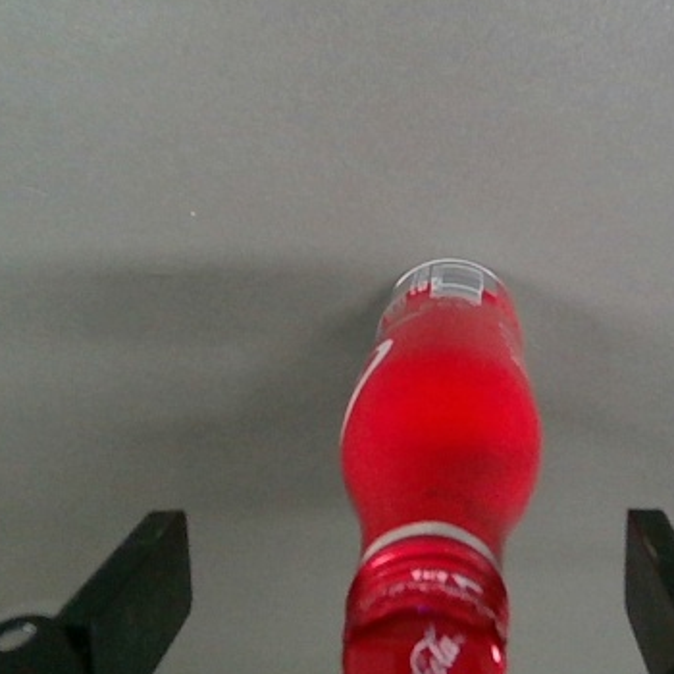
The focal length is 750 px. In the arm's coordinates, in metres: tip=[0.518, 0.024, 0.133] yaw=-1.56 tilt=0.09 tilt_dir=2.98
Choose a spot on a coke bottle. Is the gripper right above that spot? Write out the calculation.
Coke bottle: pixel (438, 461)
Going straight down, the gripper lands at: (399, 523)
Error right in the picture ≈ 0.008 m
Error up in the picture ≈ 0.015 m
Picture right, in the arm's axes = (cos(yaw), sin(yaw)) = (cos(-1.56), sin(-1.56)) = (0.011, -1.000)
Picture up, in the arm's axes = (-sin(yaw), cos(yaw)) = (1.000, 0.011)
Move = error right × picture right + error up × picture up = 0.008 × (0.011, -1.000) + 0.015 × (1.000, 0.011) = (0.015, -0.008) m
Target = tip + move = (0.518, 0.024) + (0.015, -0.008) = (0.533, 0.016) m
Length of the move = √(0.015² + (-0.008)²) = 0.017 m
Lined up (within 0.02 m)? 0.017 < 0.02, so yes
